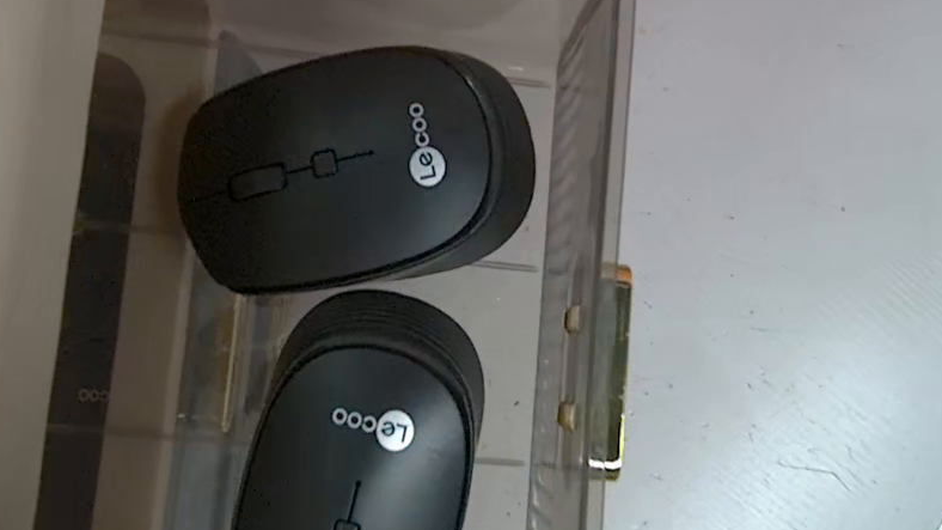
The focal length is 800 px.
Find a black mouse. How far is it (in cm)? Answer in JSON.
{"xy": [355, 485], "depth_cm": 21.4}
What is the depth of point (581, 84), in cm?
20.9
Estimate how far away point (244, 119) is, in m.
0.22
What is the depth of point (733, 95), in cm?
41.3
